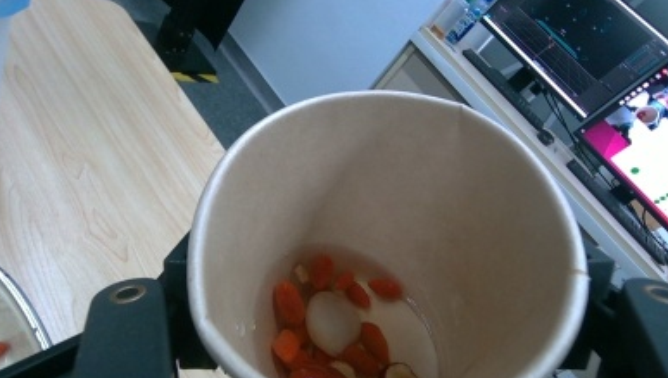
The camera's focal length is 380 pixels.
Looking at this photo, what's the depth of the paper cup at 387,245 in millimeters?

About 133 mm

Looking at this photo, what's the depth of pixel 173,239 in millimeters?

About 384 mm

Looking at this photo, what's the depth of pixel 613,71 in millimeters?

About 1355 mm

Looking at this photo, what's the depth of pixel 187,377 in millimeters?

About 309 mm

